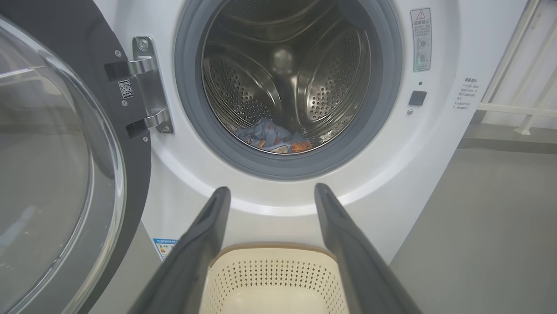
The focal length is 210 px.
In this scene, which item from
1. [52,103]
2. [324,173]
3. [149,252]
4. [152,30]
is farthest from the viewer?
[149,252]

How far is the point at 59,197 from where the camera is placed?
0.649 feet

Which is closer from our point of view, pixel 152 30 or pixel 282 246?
pixel 152 30

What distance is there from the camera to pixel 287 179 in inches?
15.37

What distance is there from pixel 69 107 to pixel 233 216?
0.987 ft

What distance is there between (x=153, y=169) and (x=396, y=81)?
402mm

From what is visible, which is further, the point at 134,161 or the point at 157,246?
the point at 157,246

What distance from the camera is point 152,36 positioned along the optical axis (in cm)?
26.3

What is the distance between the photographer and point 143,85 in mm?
275

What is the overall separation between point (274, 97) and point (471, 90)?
45.9cm

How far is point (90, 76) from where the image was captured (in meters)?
0.201

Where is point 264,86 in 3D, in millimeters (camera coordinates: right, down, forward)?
(-40, -193, 626)

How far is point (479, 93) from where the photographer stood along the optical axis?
0.290 meters

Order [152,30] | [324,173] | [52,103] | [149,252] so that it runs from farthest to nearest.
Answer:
[149,252], [324,173], [152,30], [52,103]

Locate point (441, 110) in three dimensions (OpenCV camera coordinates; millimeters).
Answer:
(239, -61, 304)

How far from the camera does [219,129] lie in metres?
0.357

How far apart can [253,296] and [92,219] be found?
0.389m

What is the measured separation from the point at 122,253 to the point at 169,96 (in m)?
0.225

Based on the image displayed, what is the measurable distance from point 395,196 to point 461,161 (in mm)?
931

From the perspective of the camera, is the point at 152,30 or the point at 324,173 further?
the point at 324,173

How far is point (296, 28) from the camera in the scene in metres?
0.543

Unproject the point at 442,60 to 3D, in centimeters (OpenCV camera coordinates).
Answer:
(22.4, -12.4, 28.0)

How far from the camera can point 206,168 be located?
14.67 inches
